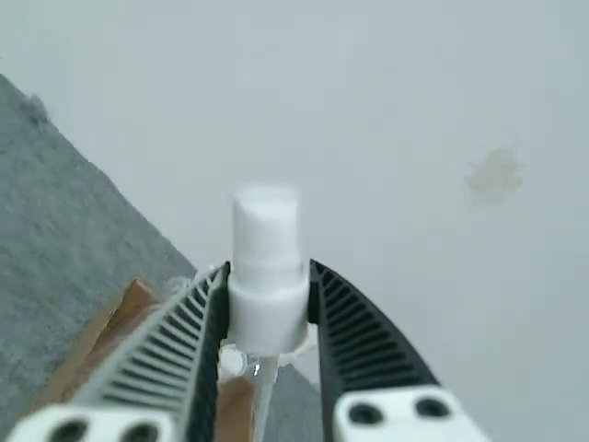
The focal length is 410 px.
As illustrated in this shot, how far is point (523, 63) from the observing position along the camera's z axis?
480 mm

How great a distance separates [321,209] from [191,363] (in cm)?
50.3

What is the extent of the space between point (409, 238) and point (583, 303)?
269 mm

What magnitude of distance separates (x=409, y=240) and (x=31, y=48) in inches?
22.08

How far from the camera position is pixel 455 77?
1.617ft

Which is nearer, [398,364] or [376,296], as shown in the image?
[398,364]

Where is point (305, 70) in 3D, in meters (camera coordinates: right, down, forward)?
(0.016, -0.190, 0.512)

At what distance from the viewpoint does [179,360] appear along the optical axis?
89 mm

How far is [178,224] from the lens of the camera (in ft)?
1.96

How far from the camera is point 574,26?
45.8 cm

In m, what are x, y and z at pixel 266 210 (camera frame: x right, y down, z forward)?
(-0.007, -0.004, 0.111)

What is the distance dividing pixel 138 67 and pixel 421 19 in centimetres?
35.4

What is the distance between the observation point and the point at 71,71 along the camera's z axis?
1.770 feet

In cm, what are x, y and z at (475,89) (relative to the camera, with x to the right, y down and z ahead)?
(21.7, -16.1, 49.6)

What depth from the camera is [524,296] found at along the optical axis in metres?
0.61

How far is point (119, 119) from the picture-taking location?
1.831 feet

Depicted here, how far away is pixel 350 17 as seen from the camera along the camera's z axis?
47.9cm

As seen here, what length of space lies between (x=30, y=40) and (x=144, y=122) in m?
0.17

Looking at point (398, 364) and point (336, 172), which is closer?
point (398, 364)

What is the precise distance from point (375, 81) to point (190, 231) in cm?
32.4

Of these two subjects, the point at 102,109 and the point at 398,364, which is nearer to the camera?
the point at 398,364
